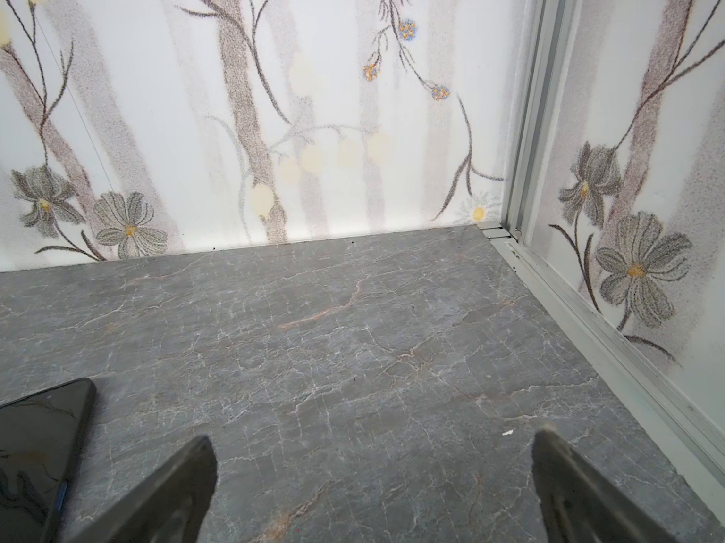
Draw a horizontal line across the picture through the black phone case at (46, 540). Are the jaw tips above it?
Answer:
Yes
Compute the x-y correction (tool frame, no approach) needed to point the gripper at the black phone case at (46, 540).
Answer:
Left 18.9 centimetres and down 12.9 centimetres
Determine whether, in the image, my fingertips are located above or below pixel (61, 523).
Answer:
Above
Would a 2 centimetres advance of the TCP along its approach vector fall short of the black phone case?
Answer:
Yes
